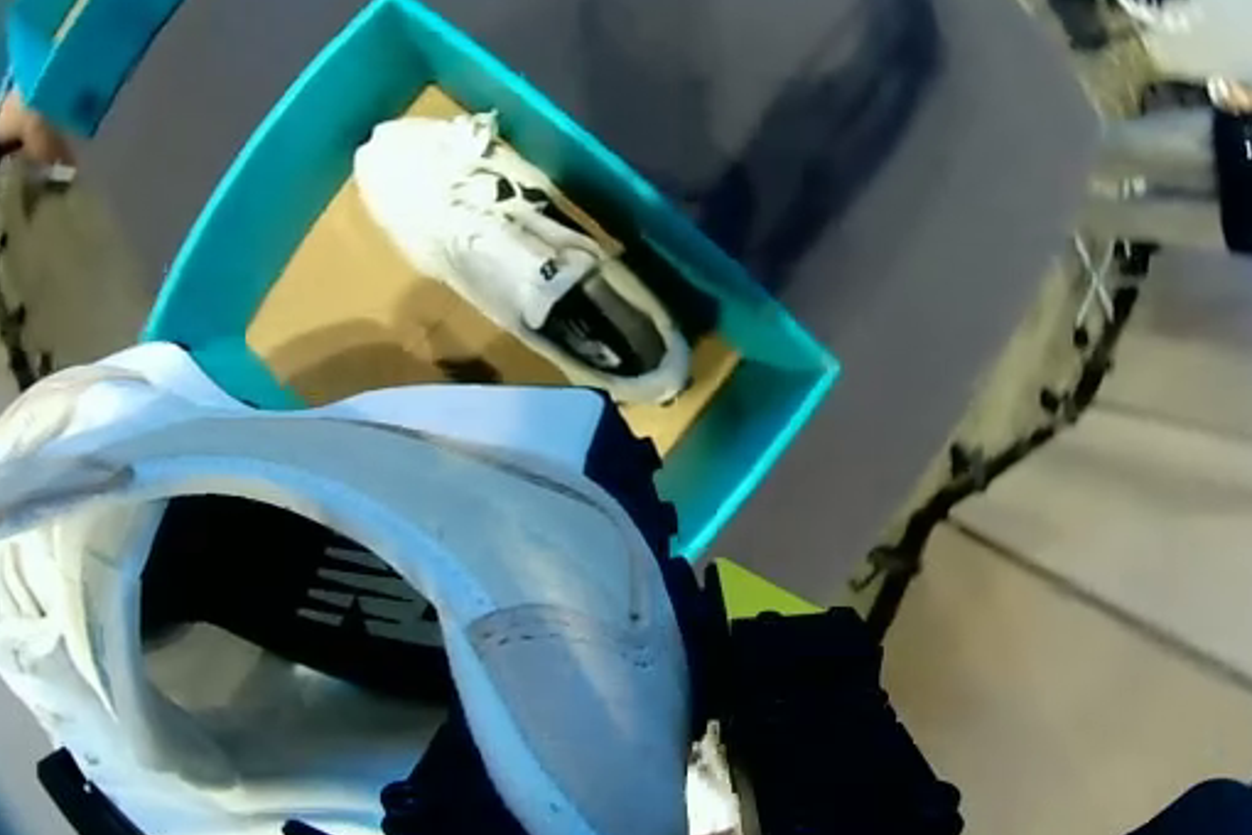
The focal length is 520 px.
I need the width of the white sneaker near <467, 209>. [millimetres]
~76 mm
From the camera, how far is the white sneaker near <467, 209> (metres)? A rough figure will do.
~0.29 m
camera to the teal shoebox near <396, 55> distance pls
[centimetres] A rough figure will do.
~28 cm
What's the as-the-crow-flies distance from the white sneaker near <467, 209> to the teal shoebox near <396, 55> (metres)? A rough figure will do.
~0.14 m
